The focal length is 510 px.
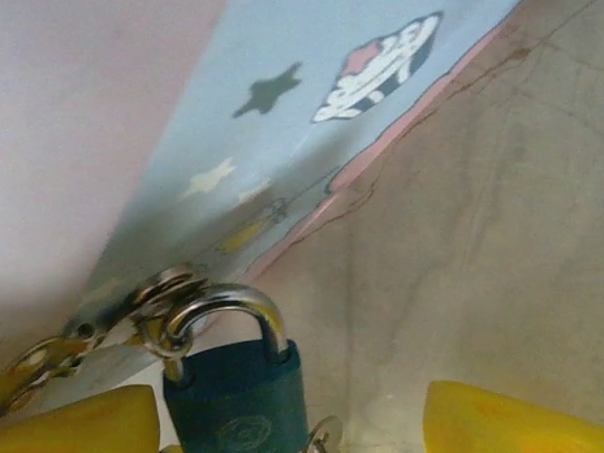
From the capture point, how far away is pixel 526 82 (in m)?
0.075

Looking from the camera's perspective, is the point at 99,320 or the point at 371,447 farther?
the point at 371,447

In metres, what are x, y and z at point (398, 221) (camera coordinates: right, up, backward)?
(0.018, 0.001, -0.098)

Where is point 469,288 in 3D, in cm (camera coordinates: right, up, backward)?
(3.0, -1.1, -9.3)

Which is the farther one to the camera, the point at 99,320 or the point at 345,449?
the point at 345,449

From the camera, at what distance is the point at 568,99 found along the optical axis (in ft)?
0.237

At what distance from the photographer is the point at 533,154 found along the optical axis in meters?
0.078

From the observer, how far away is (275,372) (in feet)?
0.279

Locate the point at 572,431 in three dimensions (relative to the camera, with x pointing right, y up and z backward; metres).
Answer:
(0.037, -0.028, -0.072)

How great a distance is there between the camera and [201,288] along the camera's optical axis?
0.263ft

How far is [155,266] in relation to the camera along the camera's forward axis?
2.83 inches

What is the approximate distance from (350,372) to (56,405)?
64 mm

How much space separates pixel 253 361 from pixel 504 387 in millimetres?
46

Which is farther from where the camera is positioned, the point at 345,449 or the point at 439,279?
the point at 345,449

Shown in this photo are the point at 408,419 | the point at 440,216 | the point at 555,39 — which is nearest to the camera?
the point at 555,39

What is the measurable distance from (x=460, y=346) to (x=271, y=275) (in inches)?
1.96

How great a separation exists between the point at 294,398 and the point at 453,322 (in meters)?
0.033

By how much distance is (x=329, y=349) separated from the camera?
12.4 centimetres

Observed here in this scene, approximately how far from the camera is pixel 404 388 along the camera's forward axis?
4.42 inches

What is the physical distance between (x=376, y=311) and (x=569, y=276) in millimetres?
40

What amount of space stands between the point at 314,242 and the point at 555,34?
6.3 cm

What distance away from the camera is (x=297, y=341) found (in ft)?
0.432

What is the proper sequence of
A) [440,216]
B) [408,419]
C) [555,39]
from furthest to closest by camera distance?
[408,419] > [440,216] > [555,39]
